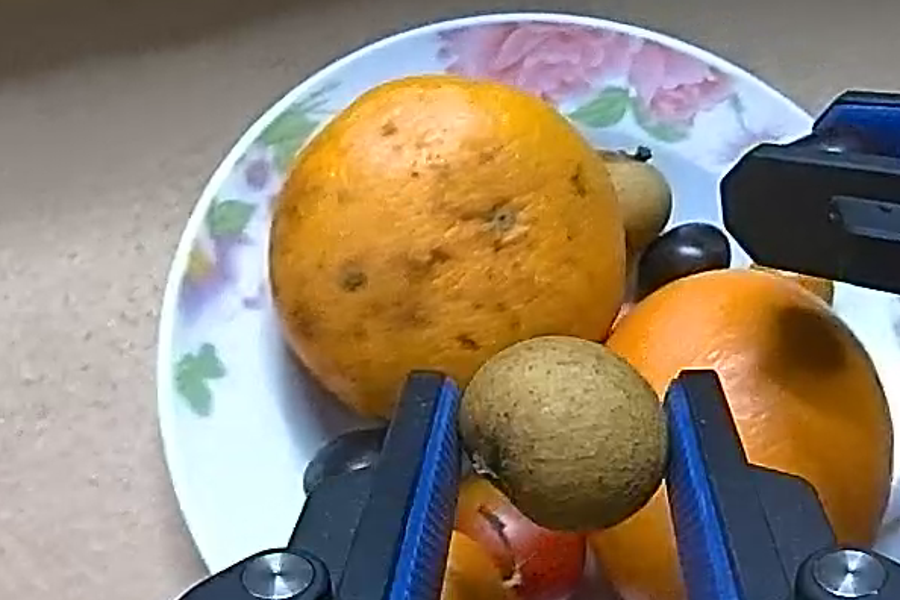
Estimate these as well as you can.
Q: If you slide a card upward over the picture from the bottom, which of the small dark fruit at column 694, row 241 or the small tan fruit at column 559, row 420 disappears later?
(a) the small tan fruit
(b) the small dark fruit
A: b
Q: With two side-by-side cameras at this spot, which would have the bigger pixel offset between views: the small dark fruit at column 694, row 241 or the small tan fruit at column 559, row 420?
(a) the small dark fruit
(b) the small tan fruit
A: b
